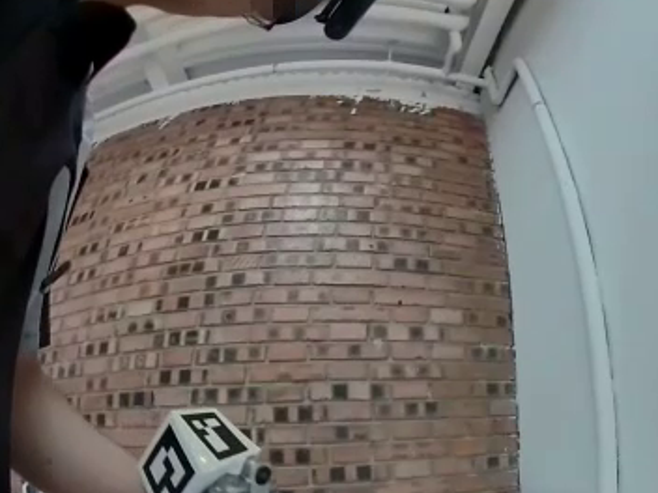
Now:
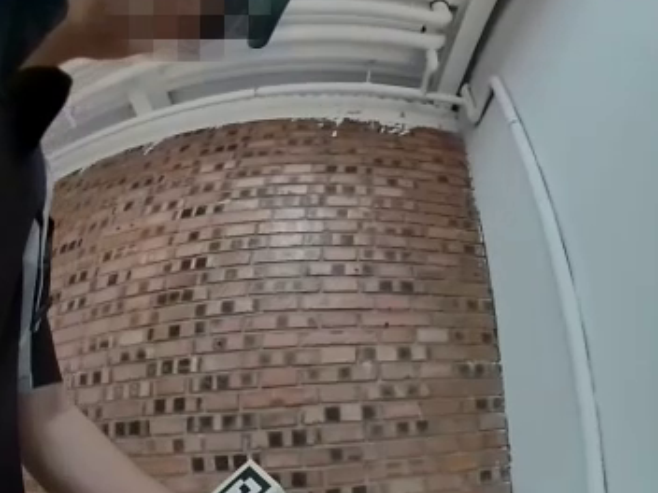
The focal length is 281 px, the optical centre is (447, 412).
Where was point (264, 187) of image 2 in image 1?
[280, 162]
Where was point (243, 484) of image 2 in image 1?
moved
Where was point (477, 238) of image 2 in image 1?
[496, 219]
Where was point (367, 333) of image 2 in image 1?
[379, 310]
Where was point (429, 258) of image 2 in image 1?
[445, 238]
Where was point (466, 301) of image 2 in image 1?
[482, 283]
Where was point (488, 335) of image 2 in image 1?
[503, 318]
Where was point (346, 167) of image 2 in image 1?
[365, 144]
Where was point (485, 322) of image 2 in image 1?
[500, 305]
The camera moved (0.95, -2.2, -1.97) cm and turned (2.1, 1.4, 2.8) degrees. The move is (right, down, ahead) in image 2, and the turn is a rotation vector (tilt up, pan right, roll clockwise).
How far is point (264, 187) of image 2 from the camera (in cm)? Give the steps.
Same point in image 1: (280, 162)
Lens distortion: too large to triangulate
Depth by eye ≈ 78.1 cm
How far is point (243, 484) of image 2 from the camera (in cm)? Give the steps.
Same point in image 1: it moved, so can't triangulate
Depth by eye ≈ 24.8 cm
